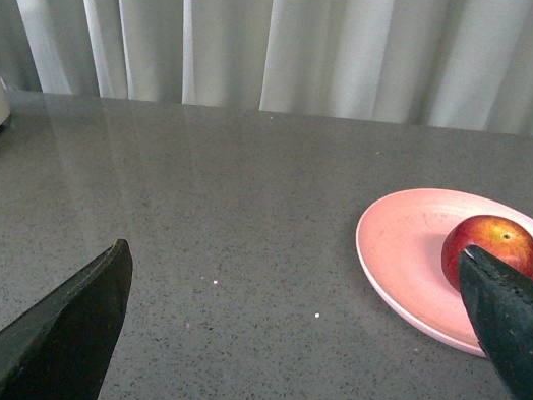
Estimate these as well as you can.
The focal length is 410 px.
1. Turning the picture 90 degrees anticlockwise into portrait, which half would hold the plate at [402, 231], the bottom or top?
top
2. If the gripper's lateral error is its position minus the apple at [496, 234]'s, with rightward positive in the camera view, is that error negative or positive?
negative
